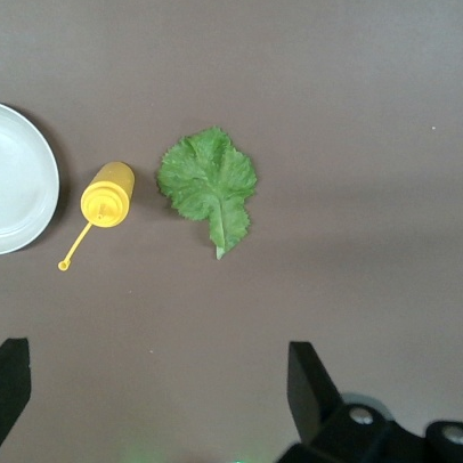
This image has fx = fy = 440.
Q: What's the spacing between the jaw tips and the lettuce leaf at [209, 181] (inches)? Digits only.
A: 15.4
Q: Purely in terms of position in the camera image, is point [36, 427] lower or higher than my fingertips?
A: lower
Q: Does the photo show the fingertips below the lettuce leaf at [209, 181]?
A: yes
